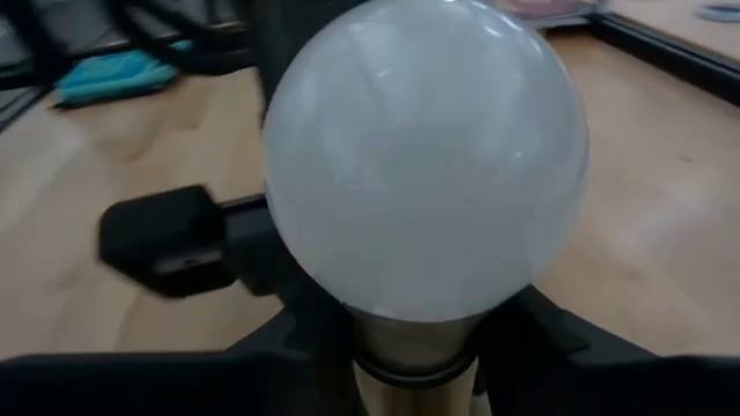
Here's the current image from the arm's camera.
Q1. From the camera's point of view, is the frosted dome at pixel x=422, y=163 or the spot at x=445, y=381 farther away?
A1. The spot at x=445, y=381 is more distant.

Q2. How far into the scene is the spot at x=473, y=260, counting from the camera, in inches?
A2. 2.4 inches or so.

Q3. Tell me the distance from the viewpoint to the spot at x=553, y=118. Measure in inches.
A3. The camera is 2.4 inches from the spot at x=553, y=118.

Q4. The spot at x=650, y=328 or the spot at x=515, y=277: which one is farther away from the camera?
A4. It would be the spot at x=650, y=328.

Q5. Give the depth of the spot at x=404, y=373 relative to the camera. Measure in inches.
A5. The camera is 3.5 inches from the spot at x=404, y=373.

